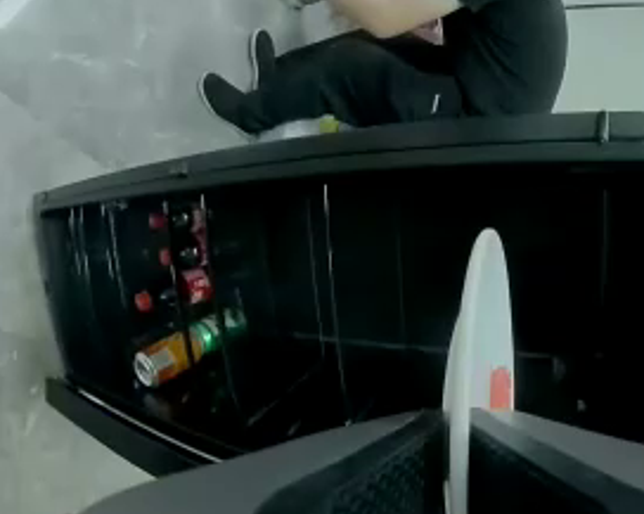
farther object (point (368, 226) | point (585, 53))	point (585, 53)
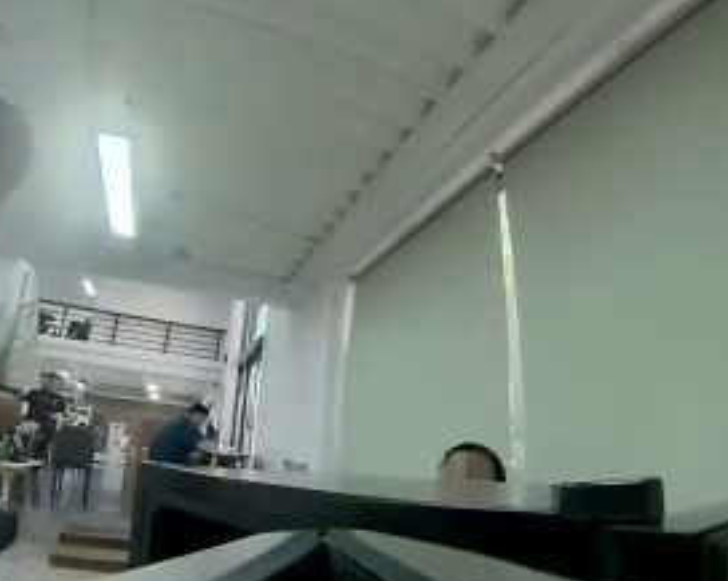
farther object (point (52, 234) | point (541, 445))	point (52, 234)
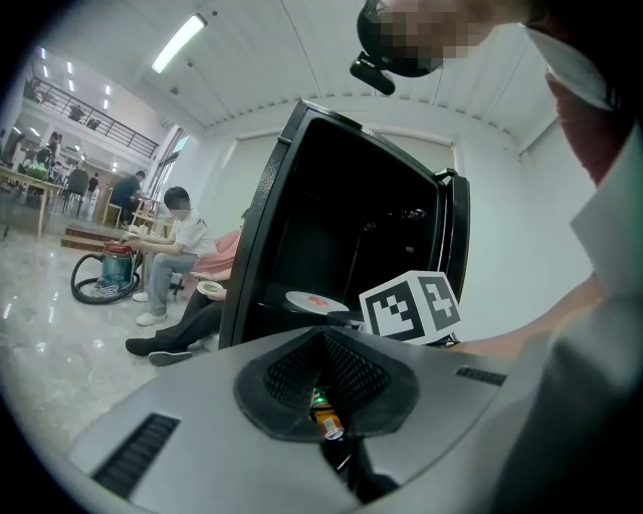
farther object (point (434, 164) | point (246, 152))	point (246, 152)
